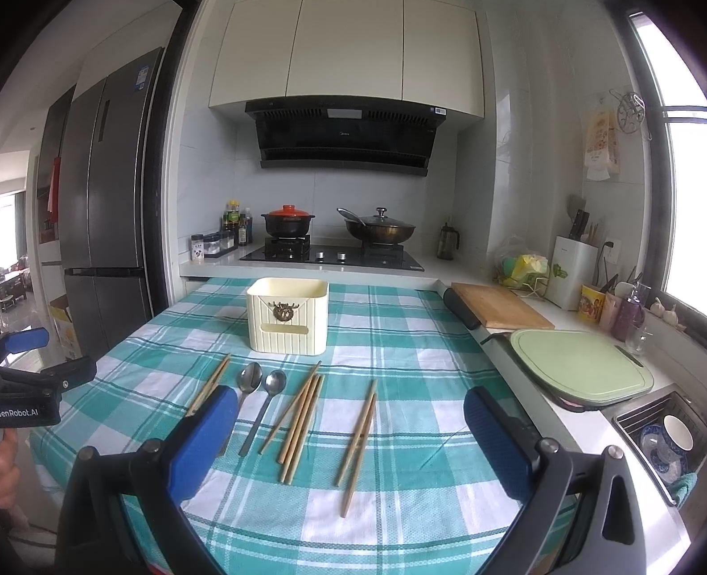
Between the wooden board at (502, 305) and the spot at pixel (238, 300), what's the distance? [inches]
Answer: Around 30.8 inches.
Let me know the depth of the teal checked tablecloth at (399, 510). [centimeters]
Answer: Around 22.7 centimeters.
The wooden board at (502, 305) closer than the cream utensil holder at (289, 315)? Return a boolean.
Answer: False
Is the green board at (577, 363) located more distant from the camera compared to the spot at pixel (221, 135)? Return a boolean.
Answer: False
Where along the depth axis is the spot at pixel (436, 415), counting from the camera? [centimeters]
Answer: Around 38.9 centimeters.
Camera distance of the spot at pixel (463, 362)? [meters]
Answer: Around 0.547 meters.
